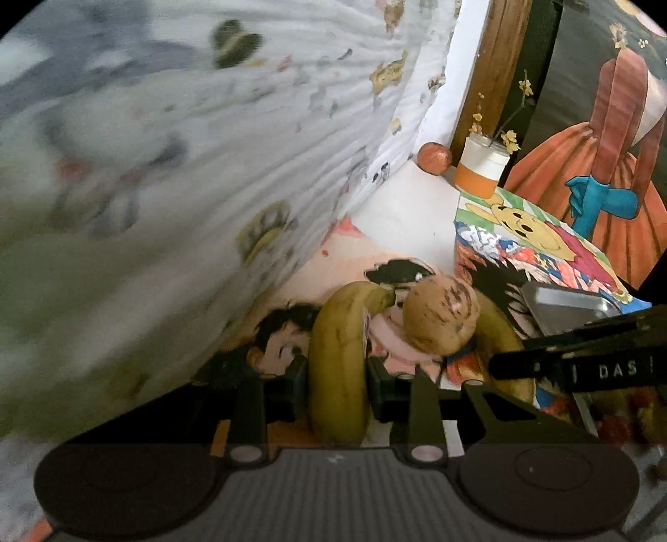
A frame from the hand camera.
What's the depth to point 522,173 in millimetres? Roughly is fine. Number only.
670

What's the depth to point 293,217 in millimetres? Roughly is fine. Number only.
138

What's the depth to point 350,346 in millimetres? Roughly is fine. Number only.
138

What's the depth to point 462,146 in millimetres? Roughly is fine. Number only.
511

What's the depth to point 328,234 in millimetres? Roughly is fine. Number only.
228

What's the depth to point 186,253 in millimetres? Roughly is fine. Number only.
83

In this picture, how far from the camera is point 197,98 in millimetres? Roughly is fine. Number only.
60

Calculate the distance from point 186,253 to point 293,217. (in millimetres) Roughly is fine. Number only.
64

